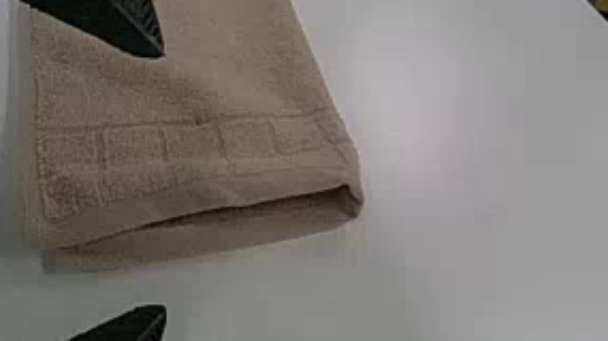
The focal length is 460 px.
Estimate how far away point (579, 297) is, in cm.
27.9
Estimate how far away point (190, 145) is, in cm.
25.1
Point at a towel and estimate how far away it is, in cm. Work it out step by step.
Location: (193, 154)
Edges: (28, 110), (317, 68)
Span in pixels = sqrt((317 - 28)^2 + (110 - 68)^2) = 292 px
Physical span: about 16.7 cm
Depth = focal length * physical span / span in pixels = 460 * 16.7 / 292 = 26.3 cm
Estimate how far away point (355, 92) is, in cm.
32.8
